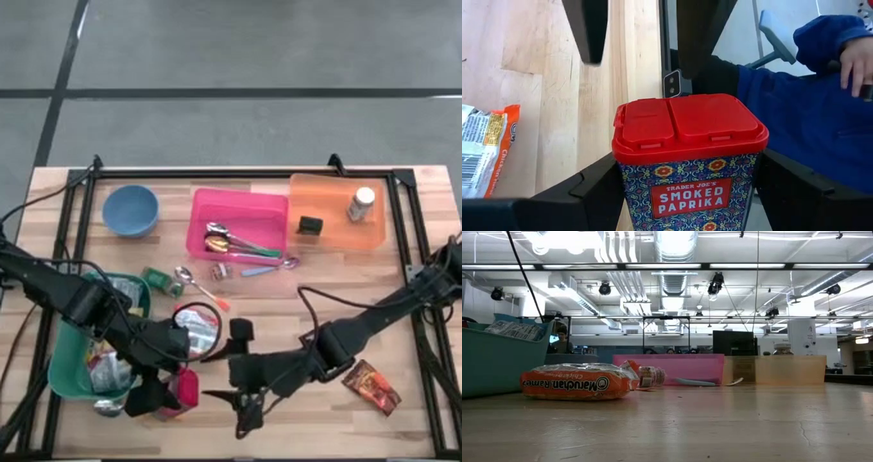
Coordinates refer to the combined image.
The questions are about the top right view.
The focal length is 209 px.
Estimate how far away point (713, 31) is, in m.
0.105
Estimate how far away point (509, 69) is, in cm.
25.7
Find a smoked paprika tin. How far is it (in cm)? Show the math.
Location: (690, 160)
Edges: (617, 162), (755, 162)
Apparent span = 755 − 617 = 138 px
Actual span ≈ 5.6 cm
Depth = focal length × actual span / apparent span = 209 × 5.6 / 138 = 8.5 cm
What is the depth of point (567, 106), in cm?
28.6
